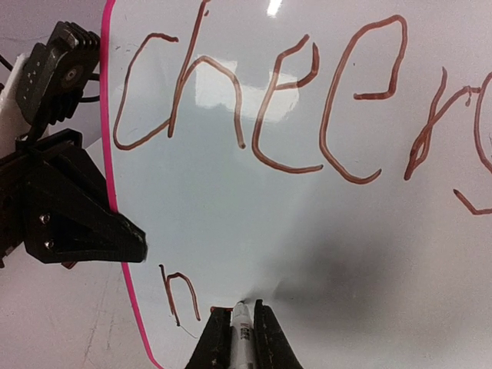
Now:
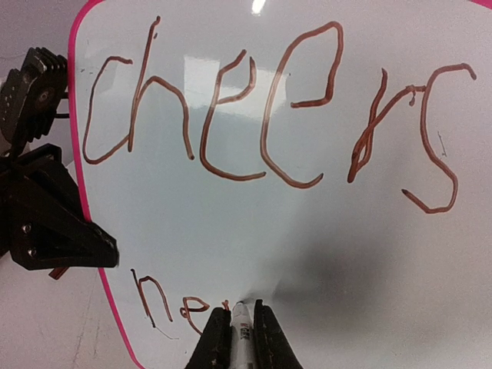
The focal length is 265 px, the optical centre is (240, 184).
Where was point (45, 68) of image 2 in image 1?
[77, 42]
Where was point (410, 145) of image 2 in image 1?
[463, 146]
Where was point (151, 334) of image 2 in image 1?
[173, 332]
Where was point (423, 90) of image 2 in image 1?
[478, 91]
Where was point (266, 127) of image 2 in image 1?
[327, 118]
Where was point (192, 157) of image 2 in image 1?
[243, 146]
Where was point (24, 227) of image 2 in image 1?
[42, 217]
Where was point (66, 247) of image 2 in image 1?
[88, 239]
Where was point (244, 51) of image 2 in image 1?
[307, 36]
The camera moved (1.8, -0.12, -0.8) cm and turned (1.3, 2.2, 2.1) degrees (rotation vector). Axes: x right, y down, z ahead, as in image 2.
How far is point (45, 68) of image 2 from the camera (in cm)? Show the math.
Match in image 1: (77, 42)
Lens distortion: too large to triangulate
Estimated depth ≈ 10.4 cm
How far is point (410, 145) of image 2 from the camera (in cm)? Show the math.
Match in image 1: (463, 146)
Lens distortion: too large to triangulate
Estimated depth ≈ 9.2 cm
